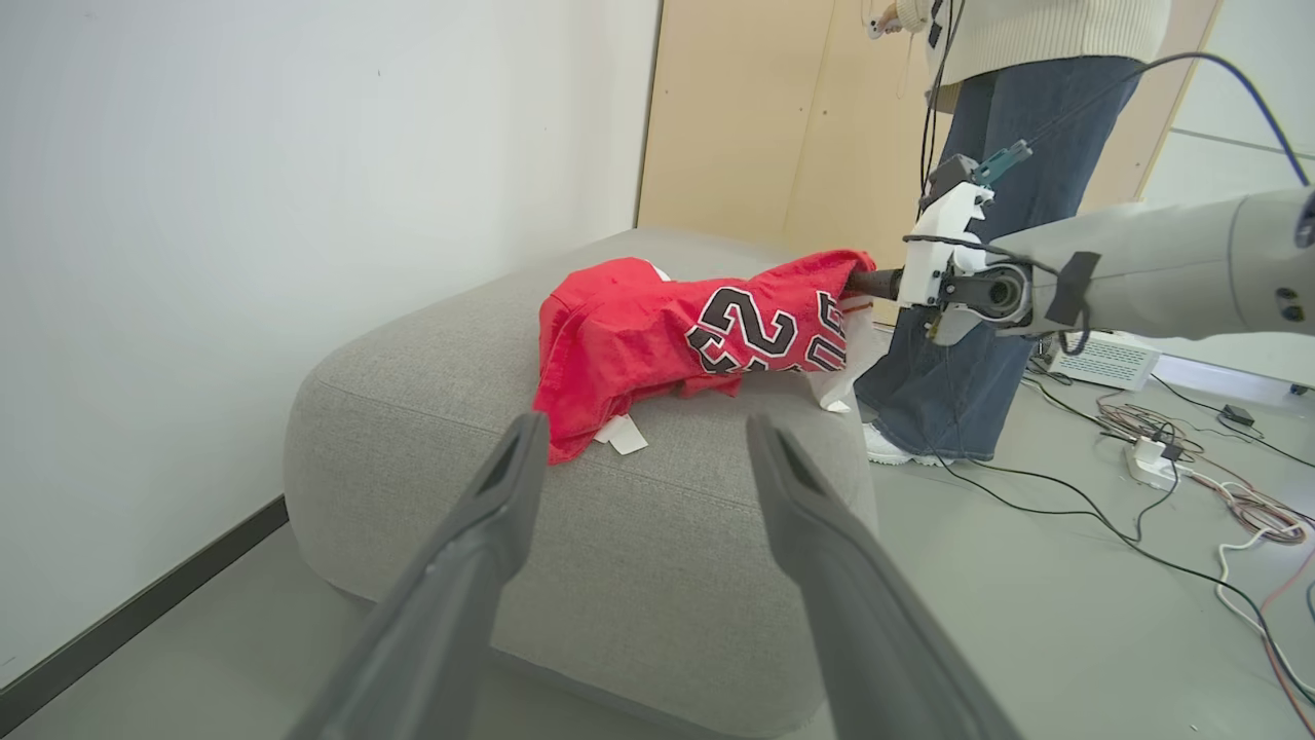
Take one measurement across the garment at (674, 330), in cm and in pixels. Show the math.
Physical size ≈ 31.2 cm
Endpoints: (540, 376), (872, 264)
Apparent size = sqrt((872 - 540)^2 + (376 - 264)^2) = 350 px
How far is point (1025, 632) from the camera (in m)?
0.72
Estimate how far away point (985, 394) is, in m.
0.99
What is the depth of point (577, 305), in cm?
42.4
